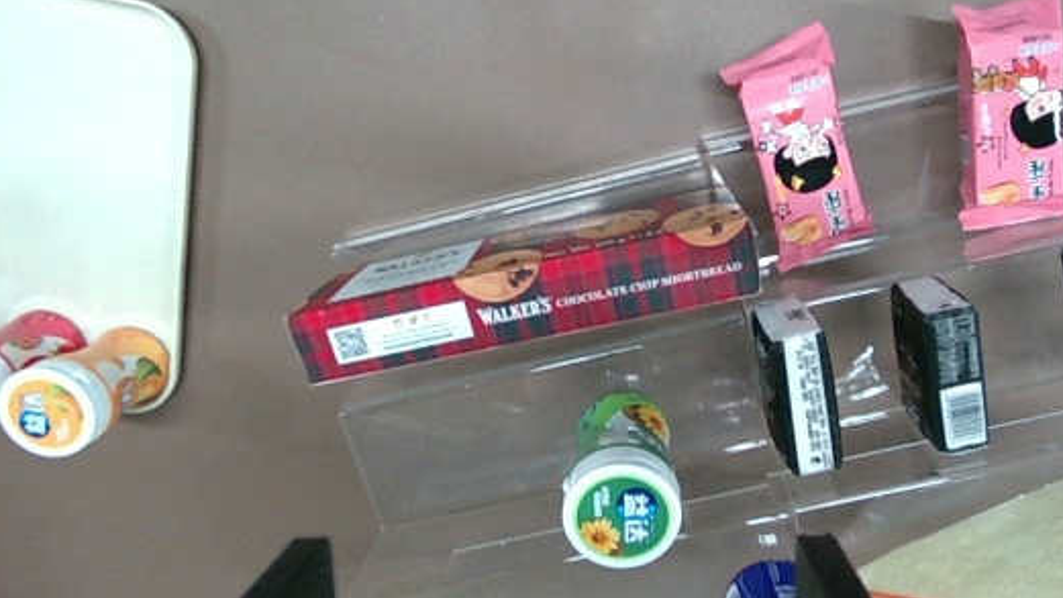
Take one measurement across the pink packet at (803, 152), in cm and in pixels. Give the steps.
Physical size ≈ 11.4 cm
Endpoints: (772, 47), (832, 248)
Size in the image = √((832 − 772)² + (248 − 47)²) = 210 px
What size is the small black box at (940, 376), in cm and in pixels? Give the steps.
Physical size ≈ 8.6 cm
Endpoints: (931, 276), (948, 450)
Size in the image = √((948 − 931)² + (450 − 276)²) = 175 px
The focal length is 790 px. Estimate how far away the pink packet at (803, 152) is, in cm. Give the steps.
Depth = focal length × physical size / size in the image = 790 × 11.4 / 210 = 42.9 cm
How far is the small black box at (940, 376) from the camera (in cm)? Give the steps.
Depth = focal length × physical size / size in the image = 790 × 8.6 / 175 = 38.8 cm
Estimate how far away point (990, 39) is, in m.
0.40
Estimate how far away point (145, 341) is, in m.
0.51
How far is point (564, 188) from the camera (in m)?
0.49
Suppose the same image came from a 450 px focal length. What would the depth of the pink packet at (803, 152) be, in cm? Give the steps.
Depth = focal length × physical size / size in the image = 450 × 11.4 / 210 = 24.4 cm
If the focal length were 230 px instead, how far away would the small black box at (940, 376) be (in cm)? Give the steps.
Depth = focal length × physical size / size in the image = 230 × 8.6 / 175 = 11.3 cm
